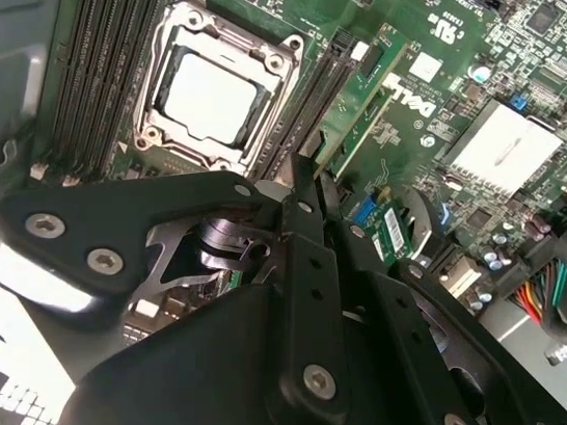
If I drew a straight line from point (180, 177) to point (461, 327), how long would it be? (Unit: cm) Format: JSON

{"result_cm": 8.3}

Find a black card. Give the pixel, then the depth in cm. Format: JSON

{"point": null, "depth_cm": null}

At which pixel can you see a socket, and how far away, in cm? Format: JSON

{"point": [210, 89], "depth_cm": 22.2}

